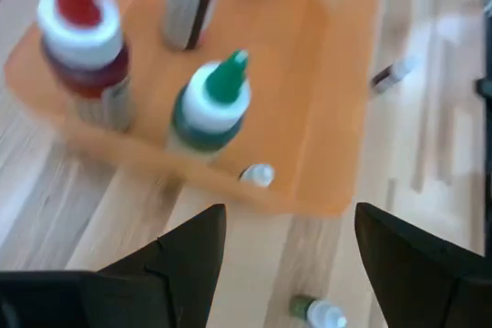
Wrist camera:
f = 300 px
[request] to reach the white cap at pixel (85, 46) the gripper should move how much each direction in its frame
Answer in a sentence.
[reply] The gripper-frame move from the fingertips to the white cap at pixel (85, 46) is 8 centimetres to the left, 6 centimetres up and 2 centimetres forward.
[request] gripper has to go right for the orange tray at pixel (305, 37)? (yes/no)
[reply] Yes
[request] distance from camera to the orange tray? Answer in a sentence.
[reply] In camera coordinates, the orange tray has a depth of 29 centimetres.
